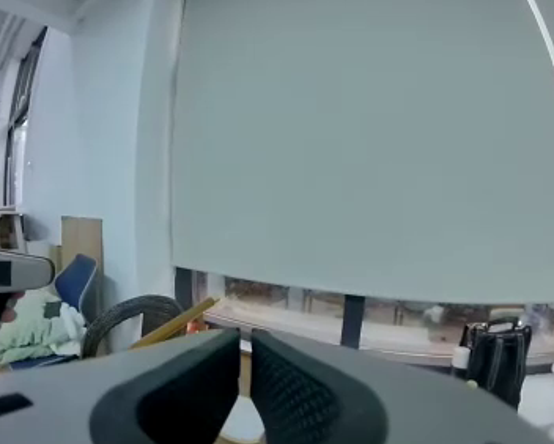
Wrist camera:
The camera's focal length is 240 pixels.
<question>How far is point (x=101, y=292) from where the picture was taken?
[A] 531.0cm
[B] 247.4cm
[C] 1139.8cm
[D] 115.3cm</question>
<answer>[D]</answer>
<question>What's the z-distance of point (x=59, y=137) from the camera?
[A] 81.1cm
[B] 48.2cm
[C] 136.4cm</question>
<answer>[C]</answer>
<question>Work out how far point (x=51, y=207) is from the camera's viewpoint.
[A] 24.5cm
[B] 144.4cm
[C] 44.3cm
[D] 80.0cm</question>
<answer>[B]</answer>
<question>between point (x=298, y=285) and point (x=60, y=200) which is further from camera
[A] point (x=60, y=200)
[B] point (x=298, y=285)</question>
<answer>[A]</answer>
